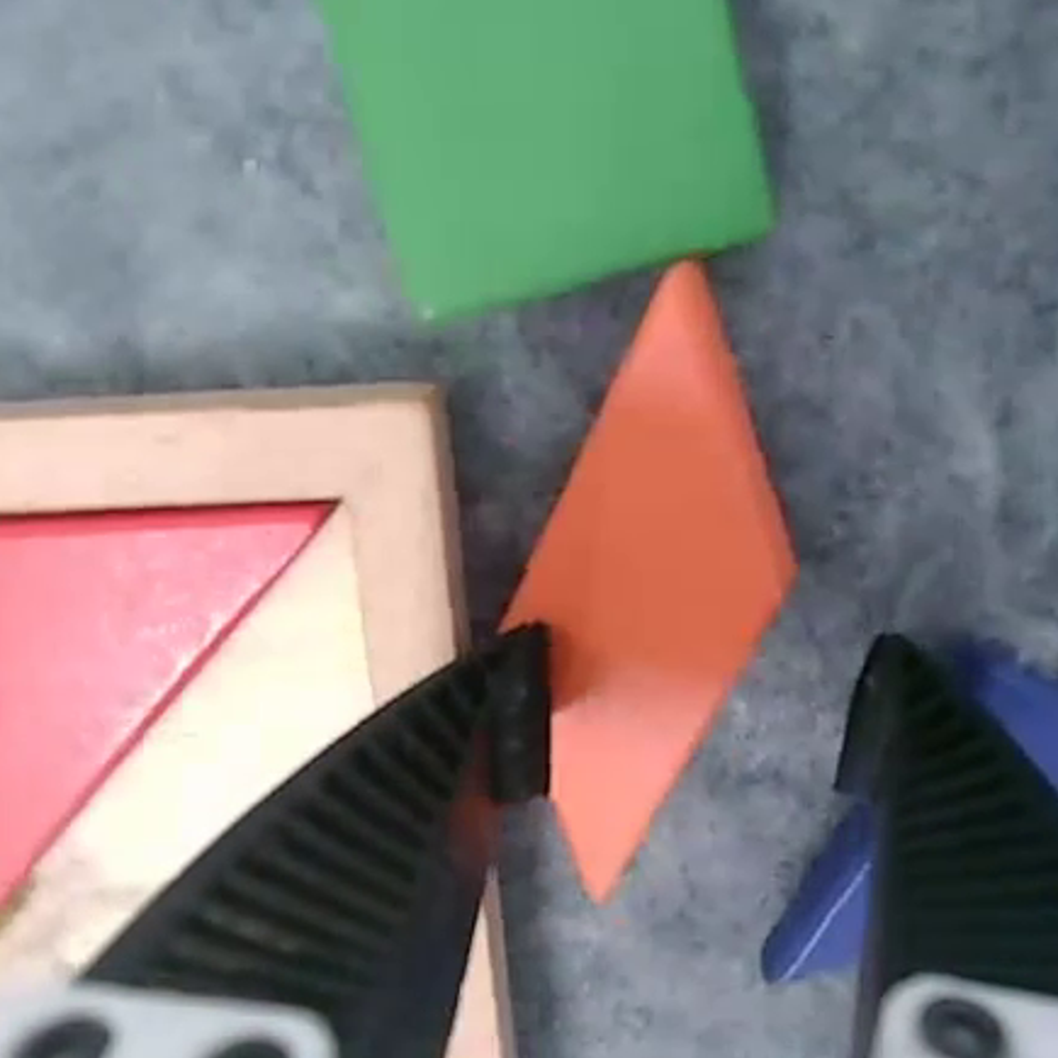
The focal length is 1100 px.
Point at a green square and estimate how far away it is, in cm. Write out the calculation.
Pixel: (548, 100)
Opposite edges: (359, 130), (733, 44)
Size in pixels = √((733 - 359)² + (130 - 44)²) = 384 px
Physical size ≈ 3.4 cm
Distance = focal length · physical size / size in pixels = 1100 · 3.4 / 384 = 9.7 cm
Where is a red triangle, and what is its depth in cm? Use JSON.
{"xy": [8, 650], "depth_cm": 11.8}
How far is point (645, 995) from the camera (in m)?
0.14
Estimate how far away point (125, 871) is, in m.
0.13
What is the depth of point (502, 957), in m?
0.14
